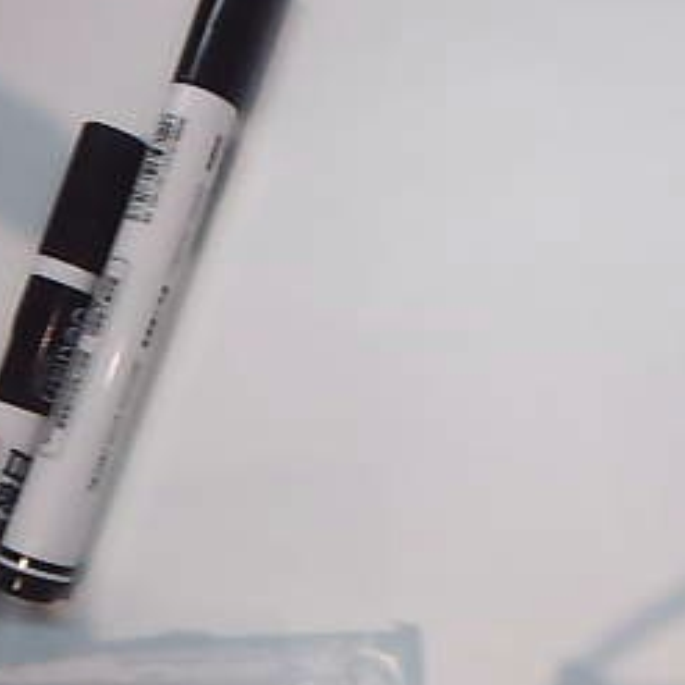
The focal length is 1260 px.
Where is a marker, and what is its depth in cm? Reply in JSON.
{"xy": [98, 406], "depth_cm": 26.6}
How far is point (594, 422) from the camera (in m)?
0.245
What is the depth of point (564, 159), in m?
0.256
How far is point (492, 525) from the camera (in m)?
0.248
